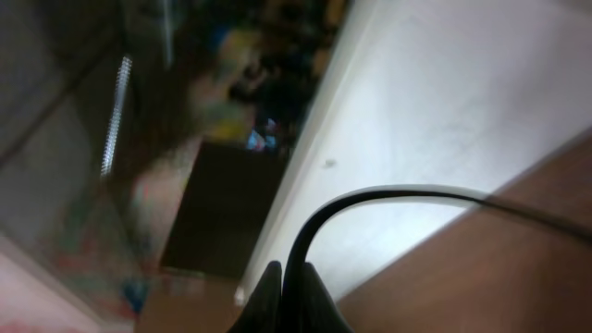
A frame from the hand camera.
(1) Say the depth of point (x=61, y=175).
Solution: It's about 102 centimeters away.
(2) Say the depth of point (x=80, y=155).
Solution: It's about 112 centimeters away.
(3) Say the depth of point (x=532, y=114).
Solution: It's about 45 centimeters away.
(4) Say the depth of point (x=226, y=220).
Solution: It's about 149 centimeters away.
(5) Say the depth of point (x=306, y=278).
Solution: It's about 8 centimeters away.
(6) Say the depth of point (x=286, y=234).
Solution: It's about 80 centimeters away.
